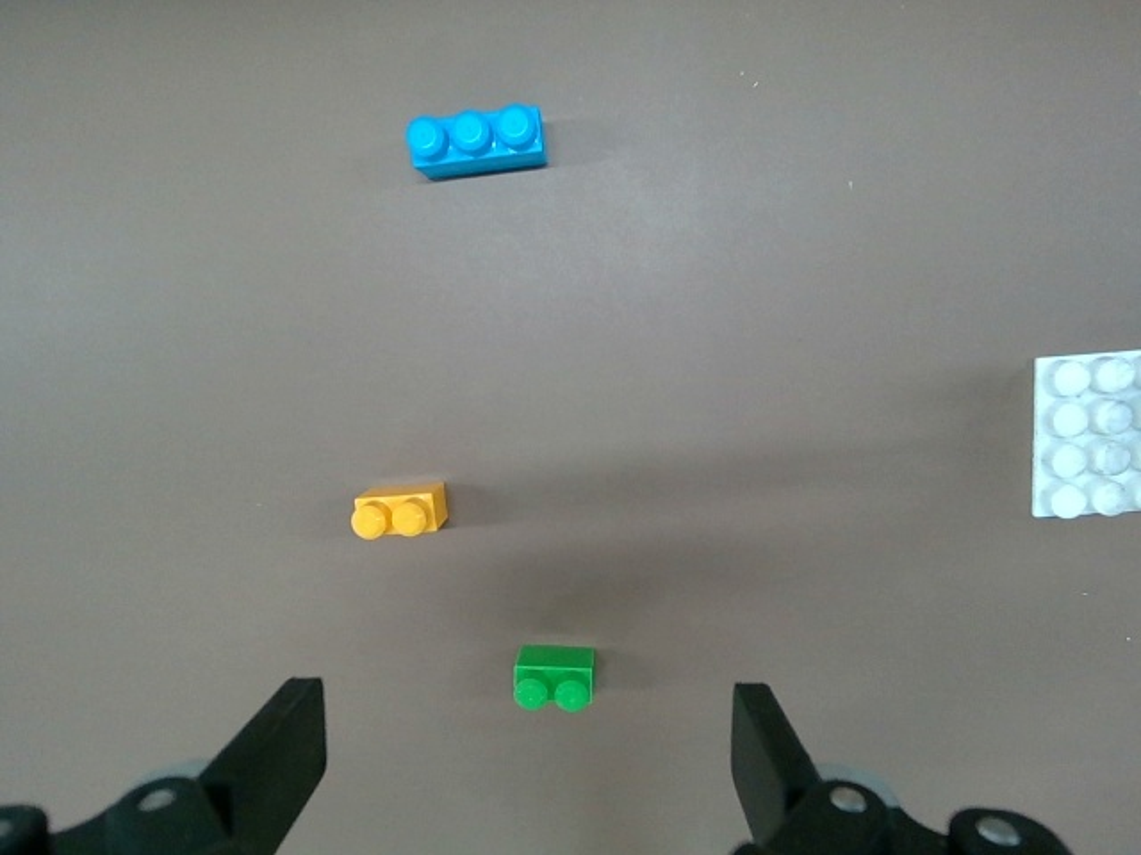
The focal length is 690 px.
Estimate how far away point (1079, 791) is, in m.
0.586
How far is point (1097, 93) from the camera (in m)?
0.498
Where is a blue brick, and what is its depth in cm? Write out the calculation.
Pixel: (469, 143)
Endpoints: (410, 150), (542, 134)
Apparent span = sqrt((542 - 410)^2 + (150 - 134)^2) = 133 px
Physical span: about 9.4 cm
Distance from the camera = focal length * physical span / apparent span = 690 * 9.4 / 133 = 48.8 cm
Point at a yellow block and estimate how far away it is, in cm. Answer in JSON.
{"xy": [414, 508], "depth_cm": 52.1}
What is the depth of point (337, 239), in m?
0.541
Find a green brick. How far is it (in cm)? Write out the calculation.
Pixel: (557, 675)
Endpoints: (513, 676), (592, 680)
Apparent span = sqrt((592 - 513)^2 + (680 - 676)^2) = 79 px
Physical span: about 6.2 cm
Distance from the camera = focal length * physical span / apparent span = 690 * 6.2 / 79 = 54.2 cm
